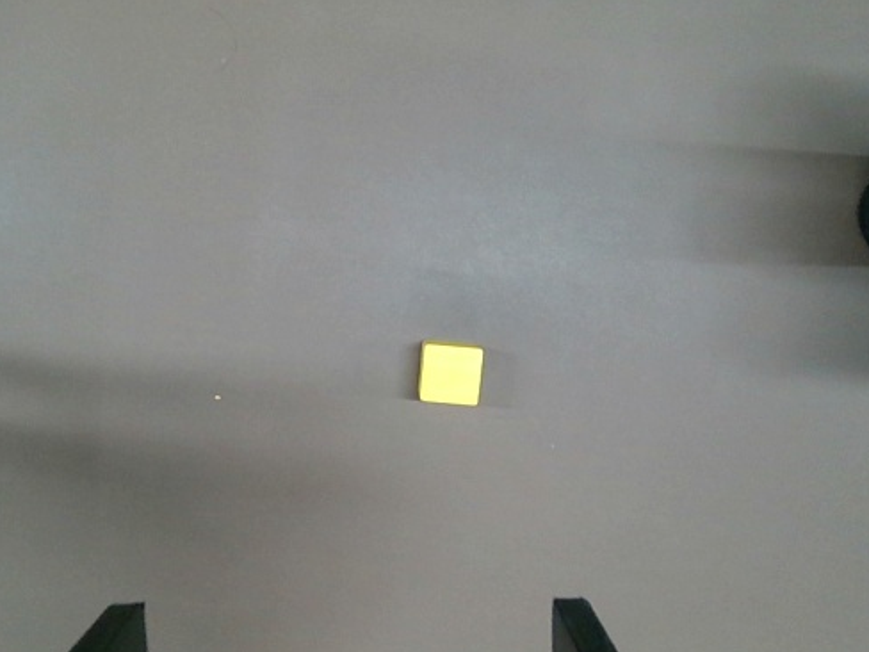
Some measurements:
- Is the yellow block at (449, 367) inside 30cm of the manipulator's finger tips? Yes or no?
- No
